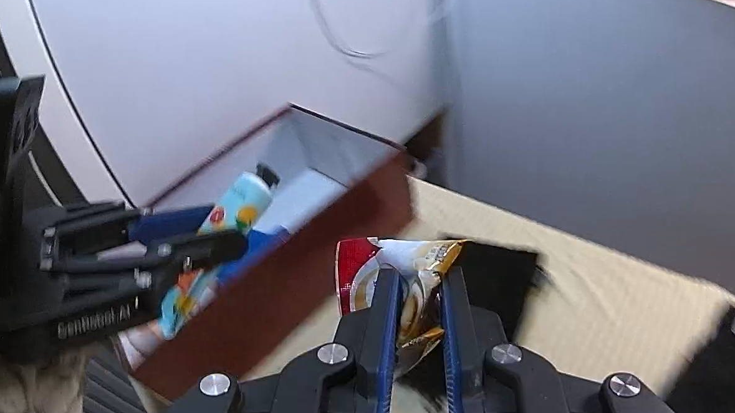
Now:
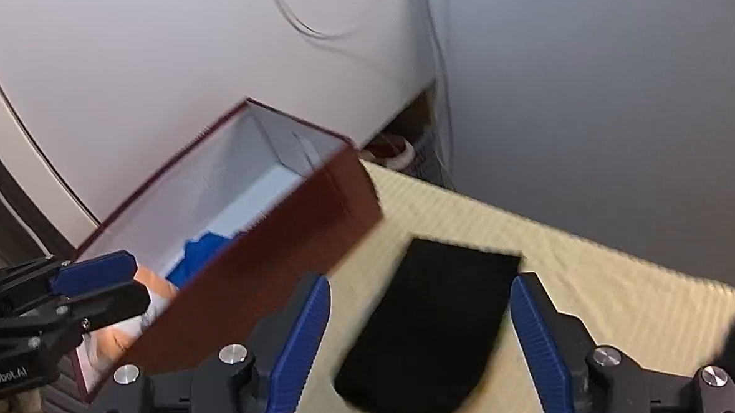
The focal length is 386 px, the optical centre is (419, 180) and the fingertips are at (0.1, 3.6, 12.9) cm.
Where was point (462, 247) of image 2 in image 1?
[489, 245]
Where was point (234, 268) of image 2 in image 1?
[277, 264]
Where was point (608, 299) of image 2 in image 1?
[613, 290]
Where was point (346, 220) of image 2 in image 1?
[384, 216]
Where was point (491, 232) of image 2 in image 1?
[512, 233]
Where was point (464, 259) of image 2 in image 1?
[491, 255]
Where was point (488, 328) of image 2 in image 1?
[513, 311]
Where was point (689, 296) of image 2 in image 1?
[679, 289]
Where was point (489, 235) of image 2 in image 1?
[511, 236]
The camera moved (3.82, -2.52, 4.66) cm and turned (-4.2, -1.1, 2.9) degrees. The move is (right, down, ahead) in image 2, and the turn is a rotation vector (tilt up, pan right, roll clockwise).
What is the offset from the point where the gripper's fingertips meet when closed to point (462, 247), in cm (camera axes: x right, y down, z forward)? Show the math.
In image 1: (489, 245)
Lens distortion: small
Without the rotation = (489, 245) rotated by (4.2, 1.1, -2.9) degrees = (498, 213)
Parallax in x = 498 - 462 = 36 px
Pixels from centre = 498 - 419 = 79 px
Depth = (focal length × move right - pixels from centre × move ahead) / parallax = (386 × 3.82 - 79 × 4.66) / 36 = (1474.52 - 368.14) / 36 = 1106.38 / 36 = 30.7 cm
Right of the camera = (x - centre x) × depth / focal length = (462 - 419) × 30.7 / 386 = 3.4 cm
Down from the camera = (y - centre y) × depth / focal length = (247 - 180) × 30.7 / 386 = 5.3 cm
From the fingertips = (right, down, depth) - fingertips = (3.4, 5.3, 30.7) - (0.1, 3.6, 12.9) = (3.3, 1.7, 17.8) cm
Between the fingers? no
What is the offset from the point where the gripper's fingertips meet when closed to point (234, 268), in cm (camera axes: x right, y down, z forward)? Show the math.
In image 1: (277, 264)
Lens distortion: too large to triangulate
Depth by eye ≈ 24.1 cm
Right of the camera ≈ -12.9 cm
Down from the camera ≈ 6.1 cm
From the fingertips = (right, down, depth) - fingertips = (-12.9, 6.1, 24.1) - (0.1, 3.6, 12.9) = (-13.0, 2.5, 11.2) cm
Between the fingers? no
